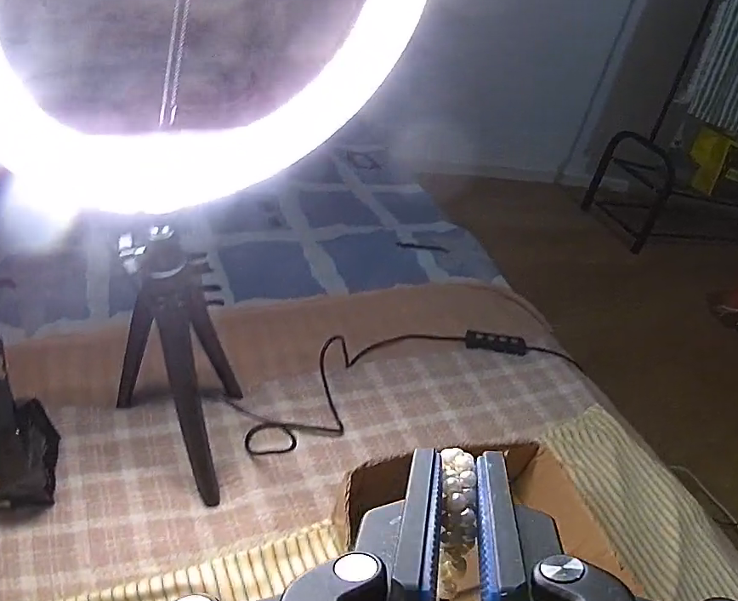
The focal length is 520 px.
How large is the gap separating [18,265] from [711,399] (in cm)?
147.9

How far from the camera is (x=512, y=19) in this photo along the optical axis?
1.619 meters

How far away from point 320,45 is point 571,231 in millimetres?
1715

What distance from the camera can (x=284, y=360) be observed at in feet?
1.652

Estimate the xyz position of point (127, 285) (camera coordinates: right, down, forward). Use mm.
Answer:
(-286, -21, 573)

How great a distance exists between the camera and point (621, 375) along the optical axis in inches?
45.82

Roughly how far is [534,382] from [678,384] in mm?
893

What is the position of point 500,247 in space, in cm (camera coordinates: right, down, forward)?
(40.1, -16.7, 157.7)

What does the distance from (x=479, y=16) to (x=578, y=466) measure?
161.1cm

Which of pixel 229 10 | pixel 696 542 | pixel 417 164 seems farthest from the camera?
pixel 417 164

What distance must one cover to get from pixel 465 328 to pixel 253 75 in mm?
416

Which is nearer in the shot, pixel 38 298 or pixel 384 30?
pixel 384 30

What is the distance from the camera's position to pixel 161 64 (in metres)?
0.233

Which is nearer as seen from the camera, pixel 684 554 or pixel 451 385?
pixel 684 554

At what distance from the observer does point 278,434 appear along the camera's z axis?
431 millimetres

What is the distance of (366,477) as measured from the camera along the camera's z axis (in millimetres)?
346

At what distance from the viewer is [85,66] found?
21.5cm

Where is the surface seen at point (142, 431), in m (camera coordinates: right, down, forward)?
(-0.194, 0.105, 0.404)

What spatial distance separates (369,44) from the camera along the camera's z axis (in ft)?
0.862

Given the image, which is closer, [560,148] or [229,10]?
[229,10]

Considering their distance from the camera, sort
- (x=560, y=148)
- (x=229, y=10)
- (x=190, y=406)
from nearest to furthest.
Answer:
(x=229, y=10)
(x=190, y=406)
(x=560, y=148)

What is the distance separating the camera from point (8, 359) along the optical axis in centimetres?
42.4

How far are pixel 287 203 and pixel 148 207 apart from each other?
544 mm
